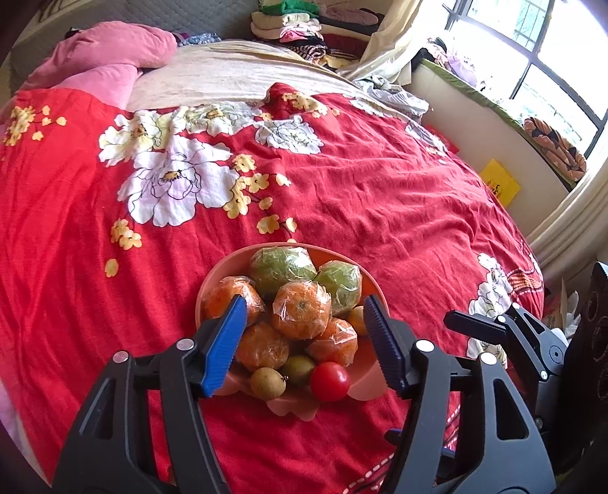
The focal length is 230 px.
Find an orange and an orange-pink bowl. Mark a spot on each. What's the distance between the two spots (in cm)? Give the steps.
Orange: at (303, 304), depth: about 14.5 cm
Orange-pink bowl: at (368, 385), depth: about 14.9 cm
Gap in the image plane: about 8.5 cm
Depth gap = 14.9 - 14.5 = 0.4 cm
Distance = sqrt(gap in the image plane^2 + depth gap^2) = sqrt(8.5^2 + 0.4^2) = 8.5 cm
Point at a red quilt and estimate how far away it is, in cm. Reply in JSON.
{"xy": [121, 208], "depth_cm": 19.3}
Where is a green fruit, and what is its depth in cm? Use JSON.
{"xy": [298, 368], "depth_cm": 15.0}
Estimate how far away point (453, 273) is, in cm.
23.6
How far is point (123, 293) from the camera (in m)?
0.149
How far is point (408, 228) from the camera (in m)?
0.265
